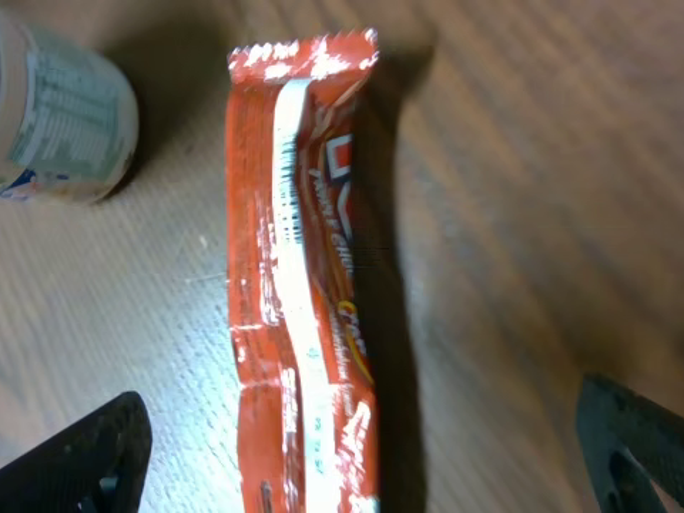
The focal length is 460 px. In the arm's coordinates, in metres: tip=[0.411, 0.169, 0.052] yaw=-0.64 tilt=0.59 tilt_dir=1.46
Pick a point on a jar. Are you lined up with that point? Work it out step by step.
Jar: pixel (20, 118)
Going straight down, the gripper lands at: (409, 373)
Gap right in the image ≈ -0.114 m
Gap up in the image ≈ 0.081 m
Image right, in the arm's axes = (cos(yaw), sin(yaw)) = (cos(-0.64), sin(-0.64)) = (0.802, -0.597)
Image up, in the arm's axes = (-sin(yaw), cos(yaw)) = (0.597, 0.802)
Move = gap right * image right + gap up * image up = -0.114 * (0.802, -0.597) + 0.081 * (0.597, 0.802) = (-0.043, 0.133) m
Goal = tip + move = (0.411, 0.169) + (-0.043, 0.133) = (0.368, 0.302) m
Length of the move = sqrt((-0.043)^2 + 0.133^2) = 0.140 m
Lined up (within 0.02 m)? 0.140 >= 0.02, so no
